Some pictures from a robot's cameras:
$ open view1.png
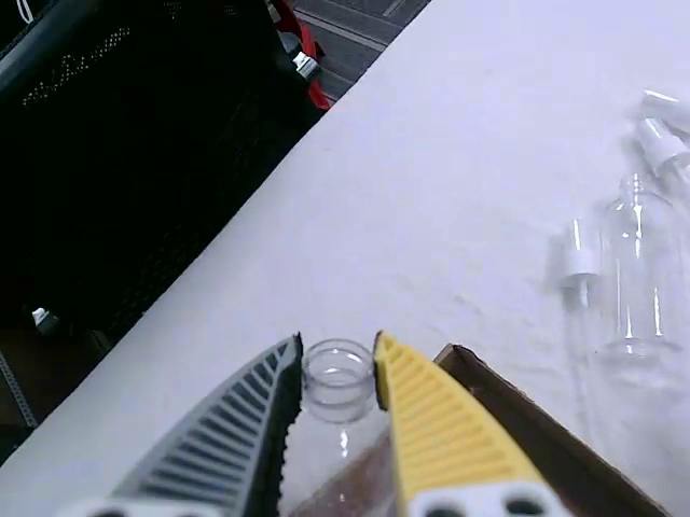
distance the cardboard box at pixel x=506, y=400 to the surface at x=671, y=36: 0.318 m.
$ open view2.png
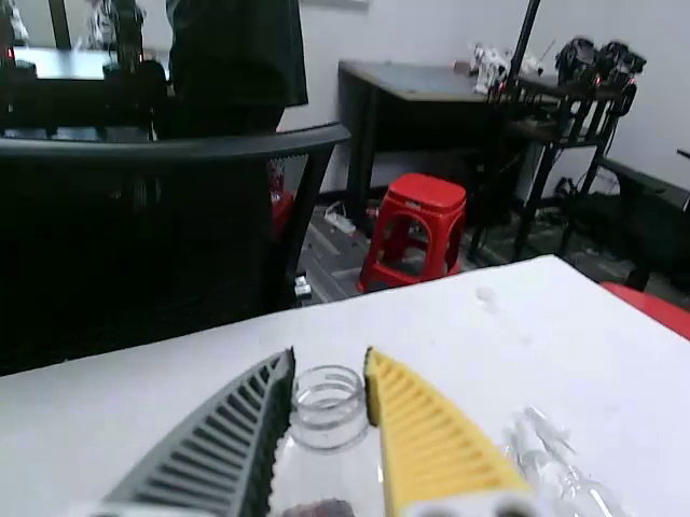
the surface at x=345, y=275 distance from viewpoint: 2.025 m.
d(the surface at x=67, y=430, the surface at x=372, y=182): 2.243 m.
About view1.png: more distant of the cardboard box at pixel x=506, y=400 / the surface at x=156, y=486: The cardboard box at pixel x=506, y=400.
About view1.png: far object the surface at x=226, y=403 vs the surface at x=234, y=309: The surface at x=234, y=309.
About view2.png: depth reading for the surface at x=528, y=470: 0.418 m.
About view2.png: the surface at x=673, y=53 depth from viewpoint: 2.187 m.
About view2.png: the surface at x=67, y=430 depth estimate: 0.404 m.
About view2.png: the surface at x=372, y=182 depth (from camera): 2.547 m.
